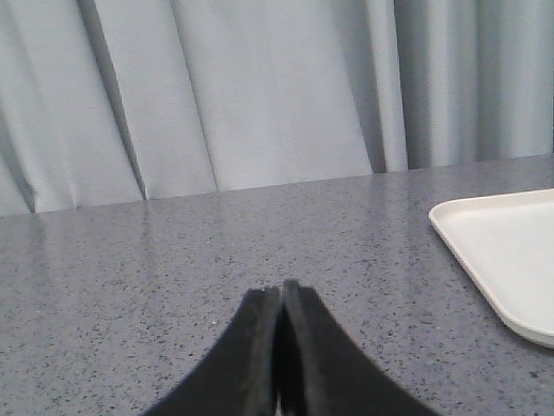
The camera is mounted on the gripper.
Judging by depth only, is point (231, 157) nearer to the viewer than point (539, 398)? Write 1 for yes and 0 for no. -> 0
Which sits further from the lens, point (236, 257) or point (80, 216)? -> point (80, 216)
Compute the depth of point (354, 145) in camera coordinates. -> about 24.8 inches
